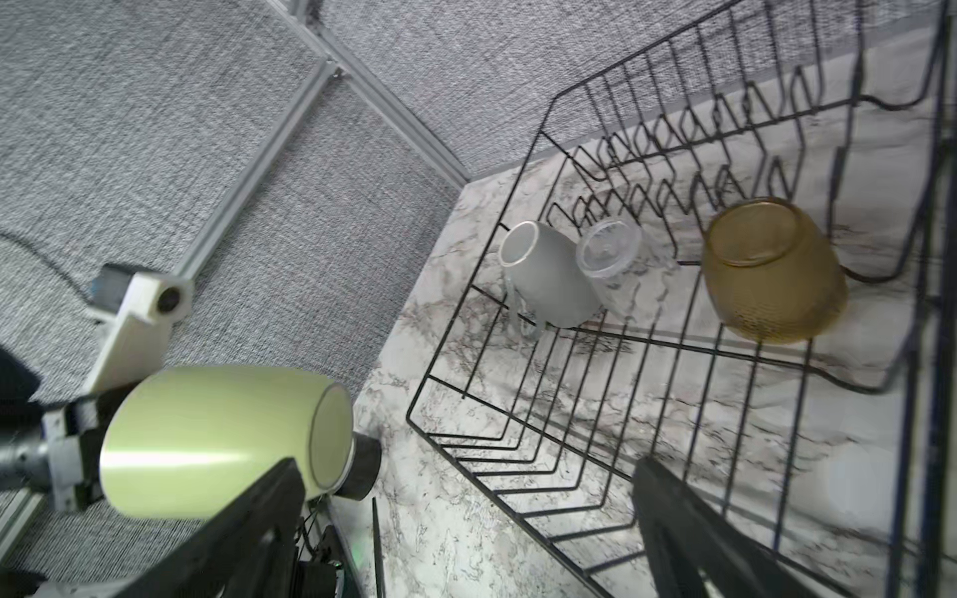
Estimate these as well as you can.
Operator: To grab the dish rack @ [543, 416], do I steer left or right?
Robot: right
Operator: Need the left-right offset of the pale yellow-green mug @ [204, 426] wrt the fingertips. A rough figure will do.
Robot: 13 cm left
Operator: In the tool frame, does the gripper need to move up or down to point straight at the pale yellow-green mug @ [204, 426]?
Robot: down
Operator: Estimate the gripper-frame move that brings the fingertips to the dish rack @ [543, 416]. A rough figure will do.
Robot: 9 cm right; 21 cm down; 22 cm forward
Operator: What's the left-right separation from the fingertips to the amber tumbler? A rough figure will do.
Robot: 18 cm right
